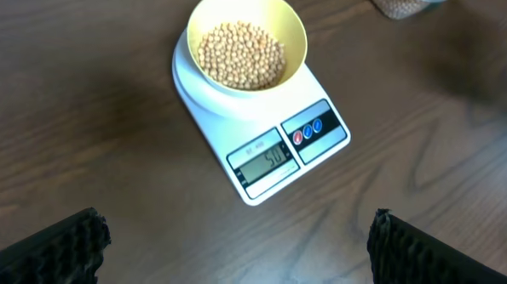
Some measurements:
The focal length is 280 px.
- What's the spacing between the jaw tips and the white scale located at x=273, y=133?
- 22.2 cm
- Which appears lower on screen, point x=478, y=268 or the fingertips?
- point x=478, y=268
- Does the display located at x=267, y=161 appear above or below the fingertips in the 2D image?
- above
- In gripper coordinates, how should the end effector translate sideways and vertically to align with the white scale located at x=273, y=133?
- 3.7 cm to the right, 6.8 cm down
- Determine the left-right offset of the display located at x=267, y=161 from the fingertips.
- 3.0 cm to the right
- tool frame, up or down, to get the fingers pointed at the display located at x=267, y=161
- down
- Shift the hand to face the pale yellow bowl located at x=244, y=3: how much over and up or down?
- 0.4 cm to the right, 6.4 cm up
